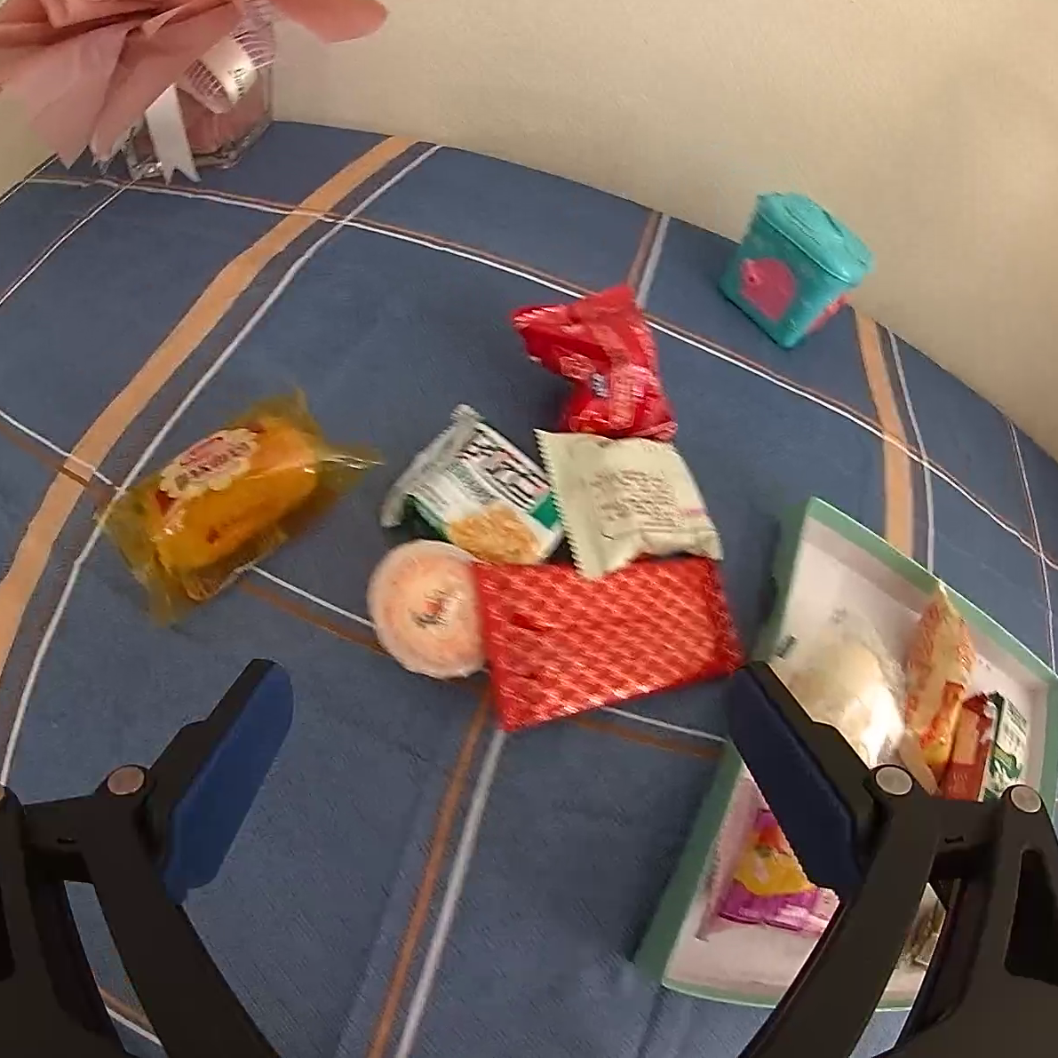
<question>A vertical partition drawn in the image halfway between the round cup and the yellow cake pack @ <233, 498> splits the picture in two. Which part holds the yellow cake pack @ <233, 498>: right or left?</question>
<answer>Left</answer>
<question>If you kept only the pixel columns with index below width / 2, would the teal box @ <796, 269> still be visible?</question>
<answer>No</answer>
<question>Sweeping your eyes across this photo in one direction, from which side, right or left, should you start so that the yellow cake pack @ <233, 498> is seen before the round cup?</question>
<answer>Left</answer>
